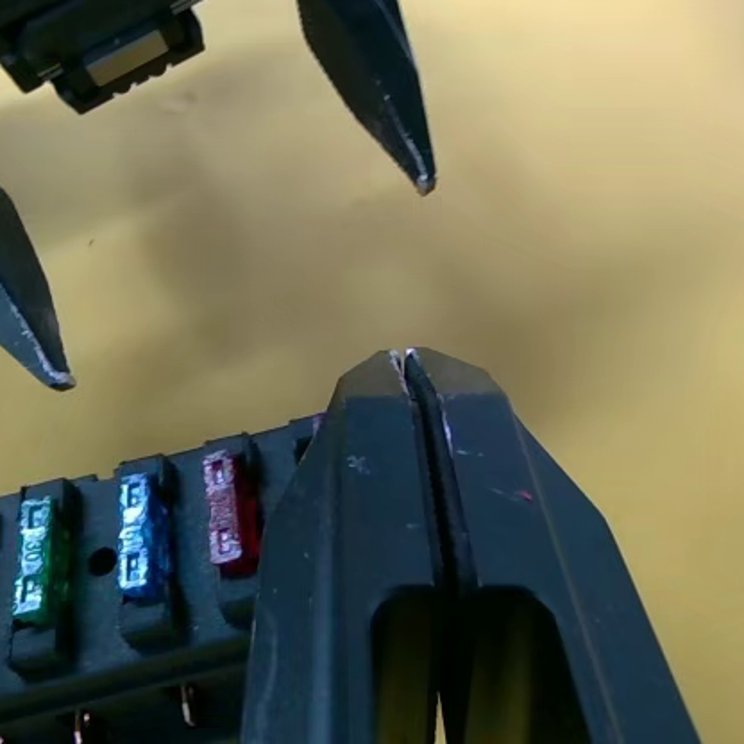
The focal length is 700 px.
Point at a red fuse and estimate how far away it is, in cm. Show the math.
Pixel: (231, 498)
Opposite edges: (228, 450), (237, 577)
Span in the image = √((237 - 228)² + (577 - 450)²) = 127 px
Real span ≈ 2.0 cm
Depth = focal length · real span / span in the image = 700 · 2.0 / 127 = 11.0 cm
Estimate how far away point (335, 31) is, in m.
0.142
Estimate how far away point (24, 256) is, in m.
0.134
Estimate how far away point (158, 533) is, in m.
0.113
